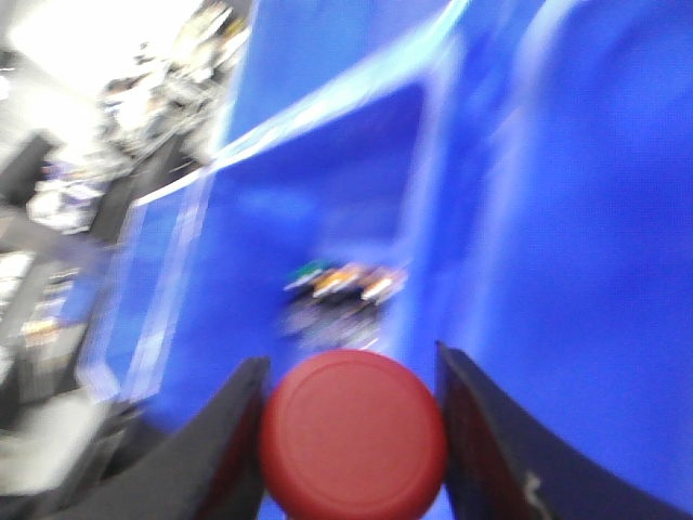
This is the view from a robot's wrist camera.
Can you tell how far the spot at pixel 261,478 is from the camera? About 9.8 centimeters
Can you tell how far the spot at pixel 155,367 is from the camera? About 58.0 centimeters
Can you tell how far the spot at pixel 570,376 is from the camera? About 20.5 centimeters
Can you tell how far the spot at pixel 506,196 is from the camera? About 19.7 centimeters
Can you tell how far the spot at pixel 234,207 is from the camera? About 63.0 centimeters
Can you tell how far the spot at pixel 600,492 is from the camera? About 6.6 centimeters
